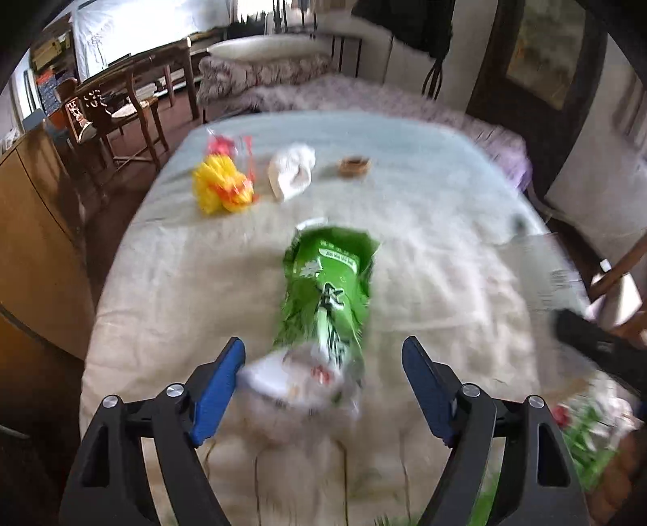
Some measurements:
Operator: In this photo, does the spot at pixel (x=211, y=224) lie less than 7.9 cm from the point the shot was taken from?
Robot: nope
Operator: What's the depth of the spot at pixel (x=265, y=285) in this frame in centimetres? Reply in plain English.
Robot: From where the picture was taken, the spot at pixel (x=265, y=285) is about 15.6 cm away.
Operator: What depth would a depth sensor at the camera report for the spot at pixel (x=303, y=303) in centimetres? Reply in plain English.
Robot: From where the picture was taken, the spot at pixel (x=303, y=303) is about 11.8 cm away.
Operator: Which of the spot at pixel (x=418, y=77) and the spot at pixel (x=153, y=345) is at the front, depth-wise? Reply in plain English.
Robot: Checking the spot at pixel (x=418, y=77) against the spot at pixel (x=153, y=345), the one with less depth is the spot at pixel (x=153, y=345).
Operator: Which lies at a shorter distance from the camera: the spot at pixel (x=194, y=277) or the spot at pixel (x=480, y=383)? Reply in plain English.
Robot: Of the two, the spot at pixel (x=194, y=277) and the spot at pixel (x=480, y=383), the one nearest the camera is the spot at pixel (x=480, y=383).
